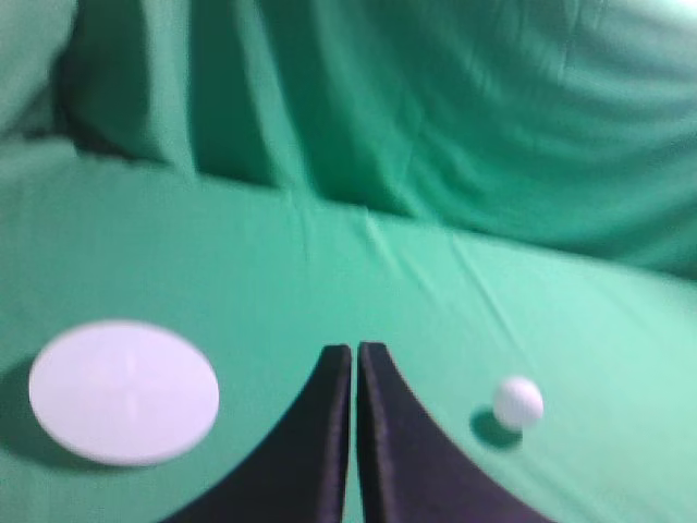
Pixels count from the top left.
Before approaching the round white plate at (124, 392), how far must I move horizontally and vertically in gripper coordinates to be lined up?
left by 147 millimetres, down by 141 millimetres
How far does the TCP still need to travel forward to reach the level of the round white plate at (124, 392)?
~187 millimetres
